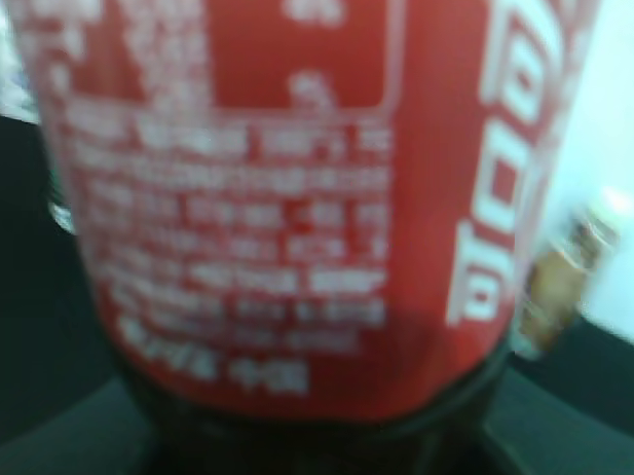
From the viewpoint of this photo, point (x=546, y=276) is 509 millimeters away.
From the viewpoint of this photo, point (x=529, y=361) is 469 millimeters away.
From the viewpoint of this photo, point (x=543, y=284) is 509 millimeters away.
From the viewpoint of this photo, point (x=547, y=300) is 509 millimeters away.
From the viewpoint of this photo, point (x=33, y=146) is 520 millimeters away.
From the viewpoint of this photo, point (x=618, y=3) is 393 millimeters away.
